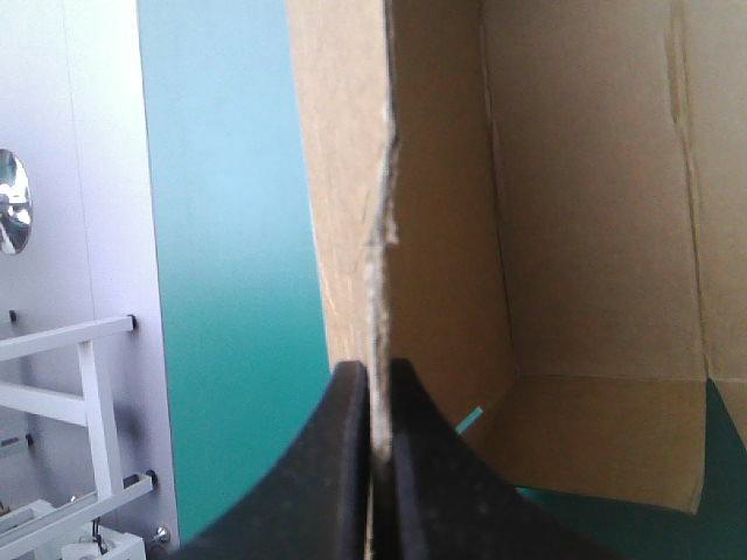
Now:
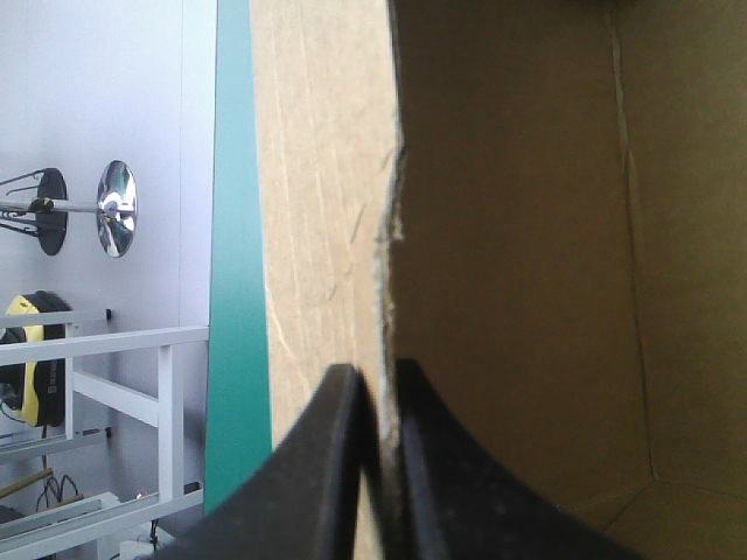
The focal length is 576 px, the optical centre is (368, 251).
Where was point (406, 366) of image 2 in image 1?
on the gripper
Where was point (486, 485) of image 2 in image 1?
on the gripper
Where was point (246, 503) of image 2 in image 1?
on the gripper
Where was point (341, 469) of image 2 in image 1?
on the gripper
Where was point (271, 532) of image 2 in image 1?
on the gripper
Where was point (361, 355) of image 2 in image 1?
moved
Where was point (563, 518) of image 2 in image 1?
on the gripper
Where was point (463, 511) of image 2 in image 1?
on the gripper
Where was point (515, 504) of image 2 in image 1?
on the gripper
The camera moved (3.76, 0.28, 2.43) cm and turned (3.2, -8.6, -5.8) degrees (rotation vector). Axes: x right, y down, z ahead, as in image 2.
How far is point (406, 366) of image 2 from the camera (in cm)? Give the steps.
In image 1: it moves with the camera, so can't triangulate
Depth by eye: about 11.2 cm
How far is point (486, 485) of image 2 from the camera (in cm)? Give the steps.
In image 1: it moves with the camera, so can't triangulate
Depth by eye: about 7.3 cm
